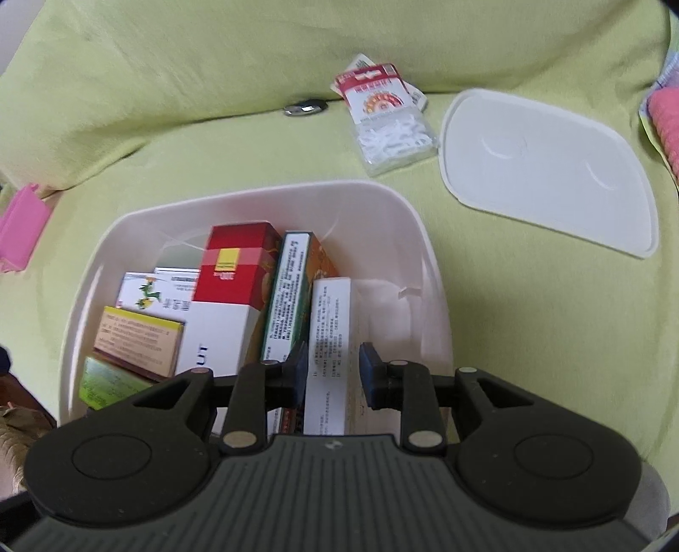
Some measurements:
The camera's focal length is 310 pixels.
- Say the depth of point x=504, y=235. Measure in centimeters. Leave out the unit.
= 26.2
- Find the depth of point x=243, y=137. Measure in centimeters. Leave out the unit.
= 45.5
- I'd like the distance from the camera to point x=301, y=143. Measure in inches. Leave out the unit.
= 15.9
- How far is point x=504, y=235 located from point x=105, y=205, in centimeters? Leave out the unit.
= 67.7
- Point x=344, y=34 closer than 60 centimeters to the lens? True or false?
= true
